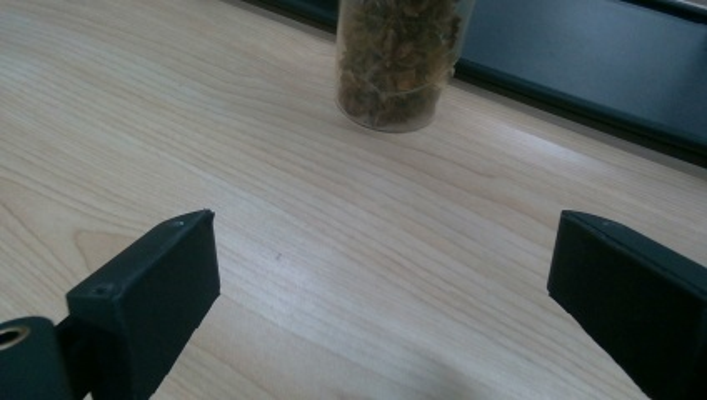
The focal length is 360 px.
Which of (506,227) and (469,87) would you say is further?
(469,87)

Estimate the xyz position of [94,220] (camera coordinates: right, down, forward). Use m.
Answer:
(-0.112, 0.009, 0.156)

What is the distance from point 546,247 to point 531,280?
0.81 inches

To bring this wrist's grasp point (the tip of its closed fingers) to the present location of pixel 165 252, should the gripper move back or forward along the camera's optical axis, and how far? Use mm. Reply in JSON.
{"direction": "back", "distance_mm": 44}

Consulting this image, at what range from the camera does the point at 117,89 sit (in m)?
0.210

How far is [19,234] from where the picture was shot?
0.150 metres

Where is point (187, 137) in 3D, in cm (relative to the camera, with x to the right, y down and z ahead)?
(-8.7, -3.3, 19.1)

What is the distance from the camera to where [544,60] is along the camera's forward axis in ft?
0.807

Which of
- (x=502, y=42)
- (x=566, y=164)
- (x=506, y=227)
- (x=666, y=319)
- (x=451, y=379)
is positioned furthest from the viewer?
(x=502, y=42)

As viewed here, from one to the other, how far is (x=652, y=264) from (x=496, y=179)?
0.409ft

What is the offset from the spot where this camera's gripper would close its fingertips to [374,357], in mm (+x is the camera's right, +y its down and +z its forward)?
(-1, 50, 18)

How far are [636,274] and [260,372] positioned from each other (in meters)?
0.112

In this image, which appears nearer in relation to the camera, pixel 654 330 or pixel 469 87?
pixel 654 330

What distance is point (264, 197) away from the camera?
0.170 metres

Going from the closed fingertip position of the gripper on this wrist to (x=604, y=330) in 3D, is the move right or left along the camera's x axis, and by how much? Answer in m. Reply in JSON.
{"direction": "right", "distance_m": 0.045}

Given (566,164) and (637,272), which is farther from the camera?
(566,164)

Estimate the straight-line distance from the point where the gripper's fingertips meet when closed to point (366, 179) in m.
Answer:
0.071

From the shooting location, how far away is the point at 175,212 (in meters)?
0.162

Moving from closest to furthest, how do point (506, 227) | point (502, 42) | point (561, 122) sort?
point (506, 227) < point (561, 122) < point (502, 42)

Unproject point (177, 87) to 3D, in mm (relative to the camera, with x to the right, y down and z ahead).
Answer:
(-104, -67, 215)

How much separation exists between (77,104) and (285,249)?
0.153m

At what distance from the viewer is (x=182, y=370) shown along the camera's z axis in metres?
0.123

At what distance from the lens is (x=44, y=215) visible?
0.156 metres

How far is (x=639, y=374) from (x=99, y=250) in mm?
178

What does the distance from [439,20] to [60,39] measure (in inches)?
9.68

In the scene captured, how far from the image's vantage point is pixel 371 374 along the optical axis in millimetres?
126

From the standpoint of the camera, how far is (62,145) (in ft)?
0.594
